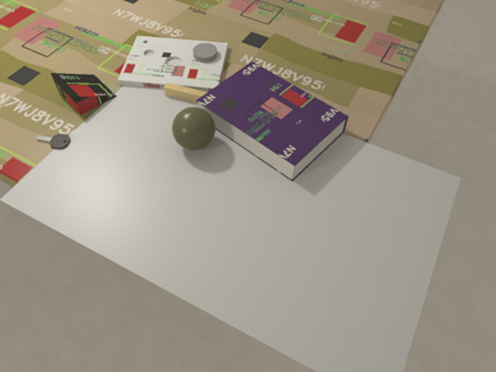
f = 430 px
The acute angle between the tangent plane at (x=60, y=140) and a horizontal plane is 1 degree.
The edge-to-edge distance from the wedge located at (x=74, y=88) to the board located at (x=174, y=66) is 1.6 cm.
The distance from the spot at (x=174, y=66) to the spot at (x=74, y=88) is 15.6 cm.
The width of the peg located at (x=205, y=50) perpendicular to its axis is 3.8 cm.
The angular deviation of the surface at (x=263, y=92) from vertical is 90 degrees.
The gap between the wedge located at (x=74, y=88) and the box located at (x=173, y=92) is 7.1 cm.
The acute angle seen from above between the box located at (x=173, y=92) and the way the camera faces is 74 degrees.
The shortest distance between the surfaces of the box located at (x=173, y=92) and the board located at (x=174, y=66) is 0.5 cm.
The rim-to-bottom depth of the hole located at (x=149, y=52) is 0.5 cm.
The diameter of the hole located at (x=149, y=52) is 1.8 cm.
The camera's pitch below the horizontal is 53 degrees.
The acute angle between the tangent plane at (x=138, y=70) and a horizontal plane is 0 degrees.
